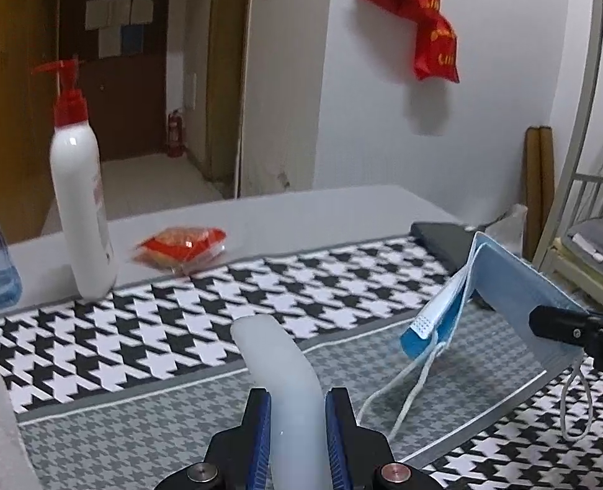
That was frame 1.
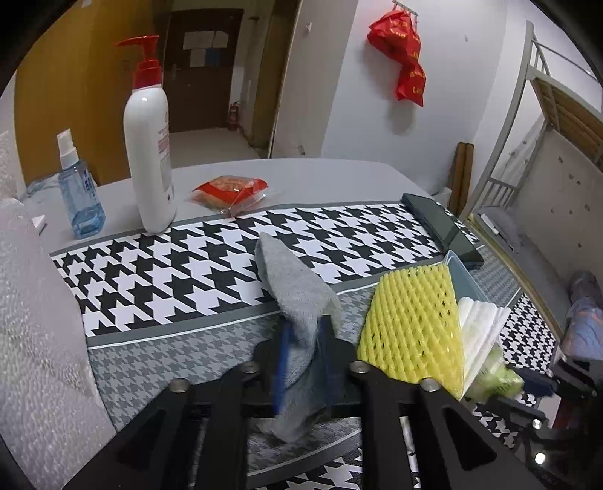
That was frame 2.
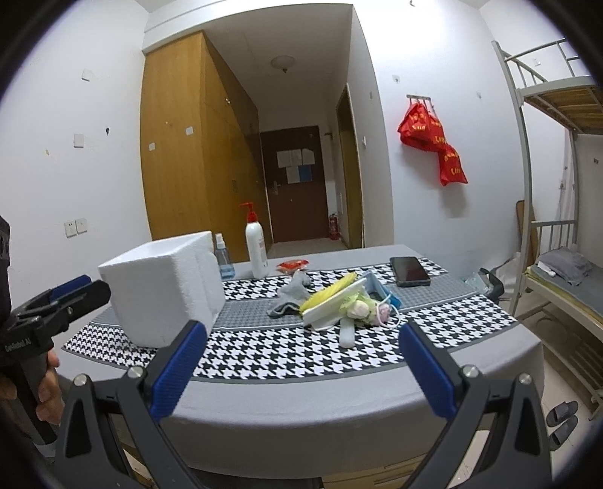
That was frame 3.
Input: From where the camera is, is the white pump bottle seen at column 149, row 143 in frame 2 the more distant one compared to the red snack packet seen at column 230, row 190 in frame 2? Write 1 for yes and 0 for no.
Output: 0
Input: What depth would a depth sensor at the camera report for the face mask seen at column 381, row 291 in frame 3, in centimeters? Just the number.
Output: 40.8
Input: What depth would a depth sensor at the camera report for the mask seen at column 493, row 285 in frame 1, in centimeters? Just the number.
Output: 23.7
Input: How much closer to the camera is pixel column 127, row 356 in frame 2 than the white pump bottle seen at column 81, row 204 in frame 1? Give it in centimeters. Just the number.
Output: 13.9
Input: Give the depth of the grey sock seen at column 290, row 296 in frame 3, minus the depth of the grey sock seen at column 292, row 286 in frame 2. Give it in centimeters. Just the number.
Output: 32.2
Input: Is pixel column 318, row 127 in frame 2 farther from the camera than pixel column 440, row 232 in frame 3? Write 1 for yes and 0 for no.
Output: 0
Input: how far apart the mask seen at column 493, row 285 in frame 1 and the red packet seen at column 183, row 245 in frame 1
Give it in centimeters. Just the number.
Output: 26.5
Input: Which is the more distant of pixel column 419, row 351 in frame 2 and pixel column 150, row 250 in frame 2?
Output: pixel column 150, row 250 in frame 2
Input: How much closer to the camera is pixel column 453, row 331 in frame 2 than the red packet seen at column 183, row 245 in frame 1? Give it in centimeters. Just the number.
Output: 22.2
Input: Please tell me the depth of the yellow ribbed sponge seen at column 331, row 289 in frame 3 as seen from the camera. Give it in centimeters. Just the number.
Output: 37.8
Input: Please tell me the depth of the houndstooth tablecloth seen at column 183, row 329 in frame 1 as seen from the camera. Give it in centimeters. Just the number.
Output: 27.7
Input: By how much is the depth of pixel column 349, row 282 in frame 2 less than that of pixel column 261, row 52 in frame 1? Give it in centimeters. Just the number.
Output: 147.5
